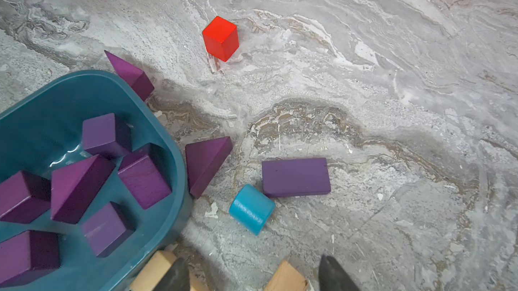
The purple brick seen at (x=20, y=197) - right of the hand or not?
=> nope
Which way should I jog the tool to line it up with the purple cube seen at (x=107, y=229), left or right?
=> left
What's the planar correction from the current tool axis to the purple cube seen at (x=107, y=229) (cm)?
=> left 13.0 cm / down 7.3 cm
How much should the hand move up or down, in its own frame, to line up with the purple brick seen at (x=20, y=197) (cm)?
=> down 5.0 cm
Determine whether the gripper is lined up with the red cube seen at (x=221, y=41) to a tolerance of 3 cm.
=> nope
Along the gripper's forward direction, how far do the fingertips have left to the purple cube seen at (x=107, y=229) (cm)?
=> ~8.7 cm
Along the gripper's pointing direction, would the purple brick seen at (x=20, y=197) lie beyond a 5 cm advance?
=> yep
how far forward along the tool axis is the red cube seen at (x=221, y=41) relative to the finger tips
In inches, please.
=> ~8.7 in
